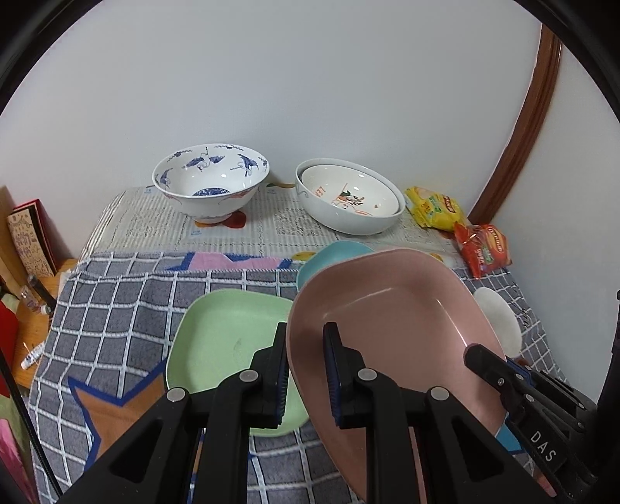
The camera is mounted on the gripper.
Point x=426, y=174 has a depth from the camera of 52 centimetres.
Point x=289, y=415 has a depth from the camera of 18 centimetres.
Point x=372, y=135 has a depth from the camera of 42 centimetres.
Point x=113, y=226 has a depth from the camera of 30 centimetres.
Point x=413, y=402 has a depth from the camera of 7 centimetres.
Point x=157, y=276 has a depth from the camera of 25 centimetres.
